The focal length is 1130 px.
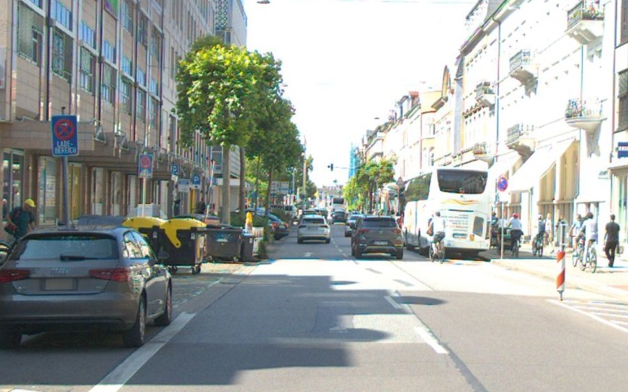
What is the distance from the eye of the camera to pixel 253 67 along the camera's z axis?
40316mm

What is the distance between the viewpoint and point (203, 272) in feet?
106

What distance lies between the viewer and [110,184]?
62358mm

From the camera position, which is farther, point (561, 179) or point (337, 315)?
point (561, 179)

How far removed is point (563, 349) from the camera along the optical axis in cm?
1398

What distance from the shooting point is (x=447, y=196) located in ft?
146

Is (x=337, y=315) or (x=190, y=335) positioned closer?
(x=190, y=335)

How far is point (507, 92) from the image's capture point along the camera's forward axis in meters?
71.7

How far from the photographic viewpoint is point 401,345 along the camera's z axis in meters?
13.8

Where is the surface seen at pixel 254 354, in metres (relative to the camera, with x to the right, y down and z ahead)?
(-0.68, 1.73, 12.87)

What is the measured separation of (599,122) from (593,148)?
1720mm

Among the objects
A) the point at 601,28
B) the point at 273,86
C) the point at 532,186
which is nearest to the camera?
the point at 273,86

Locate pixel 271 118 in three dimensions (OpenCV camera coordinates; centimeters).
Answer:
(-185, -325, 4935)

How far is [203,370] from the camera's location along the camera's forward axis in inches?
455

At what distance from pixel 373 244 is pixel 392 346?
26816 mm

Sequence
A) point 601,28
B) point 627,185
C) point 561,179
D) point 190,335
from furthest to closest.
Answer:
point 561,179 > point 601,28 > point 627,185 > point 190,335

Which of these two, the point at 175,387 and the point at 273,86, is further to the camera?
the point at 273,86

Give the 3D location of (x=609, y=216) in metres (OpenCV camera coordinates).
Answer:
(12.36, 0.80, 46.60)

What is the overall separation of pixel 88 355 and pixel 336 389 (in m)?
3.78

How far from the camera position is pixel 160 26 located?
77.7m

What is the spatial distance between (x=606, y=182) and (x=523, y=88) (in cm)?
1939

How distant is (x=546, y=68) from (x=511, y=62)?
16.3ft

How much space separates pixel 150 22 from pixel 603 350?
62.8m
